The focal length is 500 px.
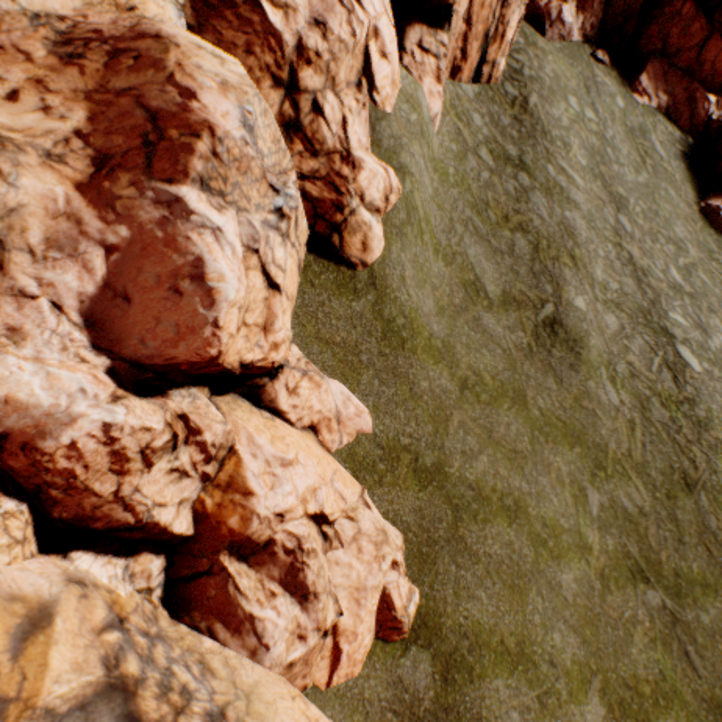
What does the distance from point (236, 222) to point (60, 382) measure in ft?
11.7

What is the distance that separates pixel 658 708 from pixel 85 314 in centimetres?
1759

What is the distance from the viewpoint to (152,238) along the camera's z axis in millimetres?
7302

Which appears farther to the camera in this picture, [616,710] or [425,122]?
[425,122]

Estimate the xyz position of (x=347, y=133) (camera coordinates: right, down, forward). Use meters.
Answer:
(-0.39, -6.18, 13.62)

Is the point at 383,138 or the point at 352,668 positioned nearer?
the point at 352,668

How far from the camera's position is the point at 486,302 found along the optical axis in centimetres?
1679

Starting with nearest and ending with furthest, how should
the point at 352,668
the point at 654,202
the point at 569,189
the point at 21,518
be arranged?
the point at 21,518
the point at 352,668
the point at 569,189
the point at 654,202

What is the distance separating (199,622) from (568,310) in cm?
1602

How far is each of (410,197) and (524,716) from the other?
44.8ft

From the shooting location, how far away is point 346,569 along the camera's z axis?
33.7 ft

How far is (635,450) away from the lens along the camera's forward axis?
18618 millimetres

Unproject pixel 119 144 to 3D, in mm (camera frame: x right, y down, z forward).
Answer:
(-3782, -3376, 7661)

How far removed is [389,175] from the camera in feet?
45.9

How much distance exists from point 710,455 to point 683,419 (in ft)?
5.38

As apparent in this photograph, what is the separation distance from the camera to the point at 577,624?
13944 mm

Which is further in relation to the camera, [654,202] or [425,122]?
[654,202]

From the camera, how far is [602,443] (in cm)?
1780

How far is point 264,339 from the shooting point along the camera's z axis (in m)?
8.73

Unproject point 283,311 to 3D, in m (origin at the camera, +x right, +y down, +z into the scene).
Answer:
(-1.43, -0.90, 9.11)

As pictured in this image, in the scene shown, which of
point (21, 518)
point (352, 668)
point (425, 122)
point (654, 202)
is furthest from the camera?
point (654, 202)

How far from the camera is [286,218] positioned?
29.2 feet

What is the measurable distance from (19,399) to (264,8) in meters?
10.8
